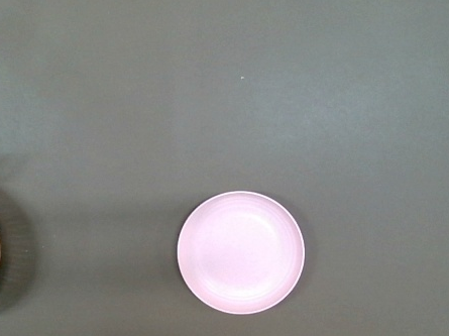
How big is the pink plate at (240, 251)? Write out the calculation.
Real span ≈ 19.7 cm
Opposite edges: (177, 252), (305, 252)
Span in pixels = 305 − 177 = 128 px
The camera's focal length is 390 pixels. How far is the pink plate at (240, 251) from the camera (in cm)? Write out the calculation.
Depth = focal length × real span / span in pixels = 390 × 19.7 / 128 = 60.0 cm
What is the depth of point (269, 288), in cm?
62.0
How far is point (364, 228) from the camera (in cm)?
60.3
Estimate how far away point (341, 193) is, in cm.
59.6
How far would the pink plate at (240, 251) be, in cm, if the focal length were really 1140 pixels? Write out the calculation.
Depth = focal length × real span / span in pixels = 1140 × 19.7 / 128 = 175.5 cm
